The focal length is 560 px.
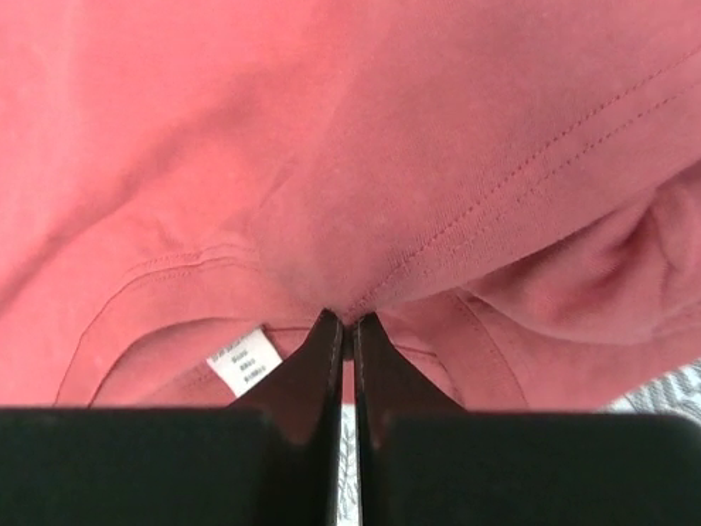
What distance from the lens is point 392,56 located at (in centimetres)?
13.3

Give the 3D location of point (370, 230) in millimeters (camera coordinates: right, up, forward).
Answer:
(5, 8, 130)

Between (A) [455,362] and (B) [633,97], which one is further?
(A) [455,362]

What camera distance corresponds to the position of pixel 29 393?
0.768 feet

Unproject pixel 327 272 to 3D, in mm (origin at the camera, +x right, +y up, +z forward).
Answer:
(-6, -2, 139)

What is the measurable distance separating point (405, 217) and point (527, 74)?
41mm

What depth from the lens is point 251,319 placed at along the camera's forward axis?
0.187 m

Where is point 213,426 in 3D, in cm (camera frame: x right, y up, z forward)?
(-0.8, -1.0, 3.4)

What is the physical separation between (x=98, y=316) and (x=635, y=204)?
182 mm

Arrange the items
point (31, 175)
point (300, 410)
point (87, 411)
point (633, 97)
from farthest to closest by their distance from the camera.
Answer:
1. point (31, 175)
2. point (633, 97)
3. point (300, 410)
4. point (87, 411)

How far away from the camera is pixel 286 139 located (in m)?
0.172

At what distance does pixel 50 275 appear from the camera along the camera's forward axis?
213 millimetres

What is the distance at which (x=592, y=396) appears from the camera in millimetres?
166

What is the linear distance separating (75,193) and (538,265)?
0.508 ft

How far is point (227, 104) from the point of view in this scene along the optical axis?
172 millimetres

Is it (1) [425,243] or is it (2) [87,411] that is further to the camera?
(1) [425,243]

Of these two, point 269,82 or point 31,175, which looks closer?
point 269,82

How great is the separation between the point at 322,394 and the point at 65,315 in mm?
169

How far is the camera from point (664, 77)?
0.373ft

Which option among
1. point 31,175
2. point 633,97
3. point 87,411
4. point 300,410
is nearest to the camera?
point 87,411

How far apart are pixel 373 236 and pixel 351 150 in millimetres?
21

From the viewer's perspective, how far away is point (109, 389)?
0.703 feet

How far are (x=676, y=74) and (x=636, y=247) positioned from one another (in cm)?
4.1
